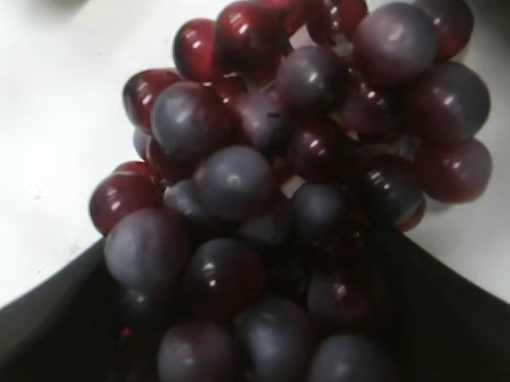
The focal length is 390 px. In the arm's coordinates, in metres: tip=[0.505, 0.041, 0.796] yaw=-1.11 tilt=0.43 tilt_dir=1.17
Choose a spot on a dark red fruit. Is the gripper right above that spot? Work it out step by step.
Dark red fruit: at (146, 85)
Where the gripper would land: (252, 258)
Error right in the picture: about -0.026 m
Error up in the picture: about 0.052 m
Picture right, in the arm's axes = (cos(yaw), sin(yaw)) = (cos(-1.11), sin(-1.11)) = (0.445, -0.896)
Picture up, in the arm's axes = (-sin(yaw), cos(yaw)) = (0.896, 0.445)
Move = error right * picture right + error up * picture up = -0.026 * (0.445, -0.896) + 0.052 * (0.896, 0.445) = (0.035, 0.046) m
Target = tip + move = (0.505, 0.041) + (0.035, 0.046) = (0.540, 0.087) m
Length of the move = sqrt(0.035^2 + 0.046^2) = 0.058 m
Lined up (within 0.02 m)? 0.058 >= 0.02, so no
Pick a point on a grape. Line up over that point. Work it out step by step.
Grape: at (395, 39)
Where the gripper would land: (252, 258)
Error right in the picture: about 0.038 m
Error up in the picture: about 0.058 m
Picture right, in the arm's axes = (cos(yaw), sin(yaw)) = (cos(-1.11), sin(-1.11)) = (0.445, -0.896)
Picture up, in the arm's axes = (-sin(yaw), cos(yaw)) = (0.896, 0.445)
Move = error right * picture right + error up * picture up = 0.038 * (0.445, -0.896) + 0.058 * (0.896, 0.445) = (0.069, -0.008) m
Target = tip + move = (0.505, 0.041) + (0.069, -0.008) = (0.574, 0.033) m
Length of the move = sqrt(0.069^2 + (-0.008)^2) = 0.069 m
Lined up before moving (within 0.02 m)? 0.069 >= 0.02, so no
